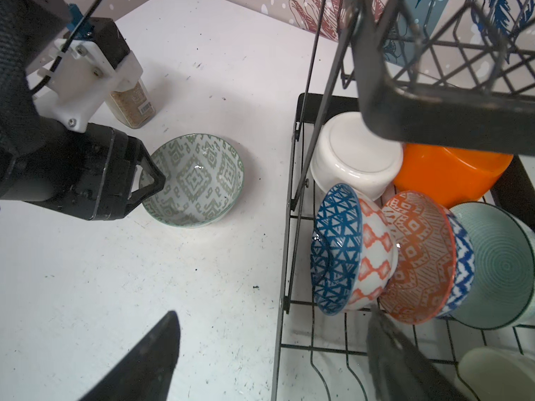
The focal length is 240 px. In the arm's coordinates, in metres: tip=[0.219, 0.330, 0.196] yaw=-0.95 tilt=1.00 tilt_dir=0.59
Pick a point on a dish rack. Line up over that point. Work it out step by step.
Dish rack: pixel (451, 124)
Where the gripper would land: (264, 330)
Error right in the picture ~ 0.052 m
Error up in the picture ~ 0.047 m
Picture right, in the arm's axes = (cos(yaw), sin(yaw)) = (cos(-0.95), sin(-0.95)) = (0.582, -0.813)
Picture up, in the arm's axes = (-sin(yaw), cos(yaw)) = (0.813, 0.582)
Move = error right * picture right + error up * picture up = 0.052 * (0.582, -0.813) + 0.047 * (0.813, 0.582) = (0.068, -0.015) m
Target = tip + move = (0.219, 0.330) + (0.068, -0.015) = (0.287, 0.315) m
Distance to move = sqrt(0.068**2 + (-0.015)**2) = 0.070 m
Lined up before the move (within 0.02 m)? 0.070 >= 0.02, so no
